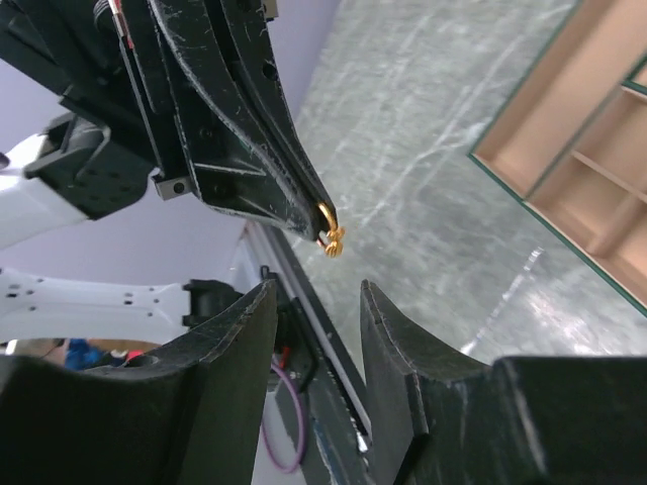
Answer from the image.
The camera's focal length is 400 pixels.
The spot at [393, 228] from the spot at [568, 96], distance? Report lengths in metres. 0.192
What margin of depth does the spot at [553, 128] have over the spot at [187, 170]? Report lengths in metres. 0.057
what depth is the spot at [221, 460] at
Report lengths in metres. 0.079
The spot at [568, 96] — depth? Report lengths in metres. 0.268
